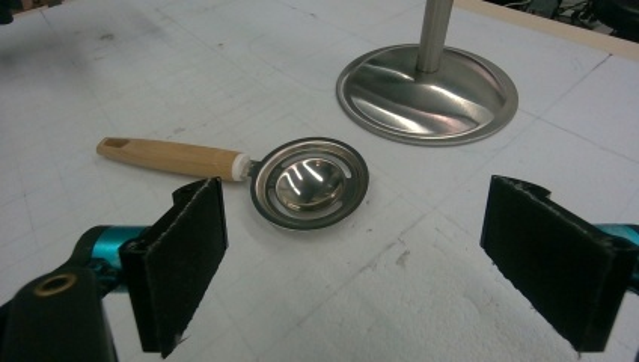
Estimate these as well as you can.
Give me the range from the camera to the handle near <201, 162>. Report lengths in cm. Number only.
21.3
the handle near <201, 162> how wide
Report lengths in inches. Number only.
0.8
